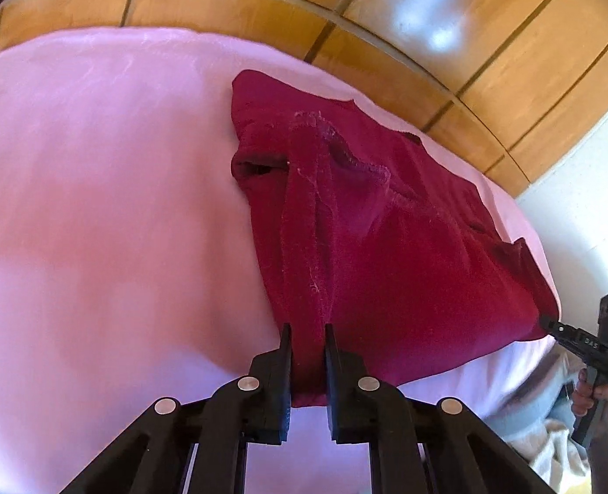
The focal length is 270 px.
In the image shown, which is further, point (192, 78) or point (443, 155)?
point (443, 155)

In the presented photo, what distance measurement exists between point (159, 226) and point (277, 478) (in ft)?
0.476

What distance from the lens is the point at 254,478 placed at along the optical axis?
0.285 ft

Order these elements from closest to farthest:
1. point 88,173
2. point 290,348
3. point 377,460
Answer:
point 377,460 → point 290,348 → point 88,173

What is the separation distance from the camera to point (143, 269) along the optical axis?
11.9 cm

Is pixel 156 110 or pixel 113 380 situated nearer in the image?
pixel 113 380

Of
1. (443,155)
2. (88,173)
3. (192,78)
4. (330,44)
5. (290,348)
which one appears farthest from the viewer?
(443,155)

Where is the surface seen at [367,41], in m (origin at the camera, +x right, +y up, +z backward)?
(0.130, 0.436, -0.432)

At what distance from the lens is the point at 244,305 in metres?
0.136

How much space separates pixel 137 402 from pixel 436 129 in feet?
2.690

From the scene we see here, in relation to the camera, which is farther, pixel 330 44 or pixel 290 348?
pixel 330 44

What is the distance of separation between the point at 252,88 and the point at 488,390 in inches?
15.43

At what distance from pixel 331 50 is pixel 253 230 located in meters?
0.497

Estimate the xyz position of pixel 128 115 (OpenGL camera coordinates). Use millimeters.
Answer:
(-145, 112, -168)

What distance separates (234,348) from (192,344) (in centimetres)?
2.1

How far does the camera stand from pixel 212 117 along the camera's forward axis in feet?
0.701

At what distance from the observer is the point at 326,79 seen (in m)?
0.449

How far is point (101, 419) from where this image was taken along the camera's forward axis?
7.0 cm

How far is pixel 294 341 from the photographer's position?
0.105 meters

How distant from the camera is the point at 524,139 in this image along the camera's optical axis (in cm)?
67.6

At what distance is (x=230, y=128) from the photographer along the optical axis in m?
0.218

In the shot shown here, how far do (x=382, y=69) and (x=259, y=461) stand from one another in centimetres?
67.0

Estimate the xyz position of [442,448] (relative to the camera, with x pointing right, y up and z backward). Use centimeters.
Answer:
(3.6, -5.2, -4.8)
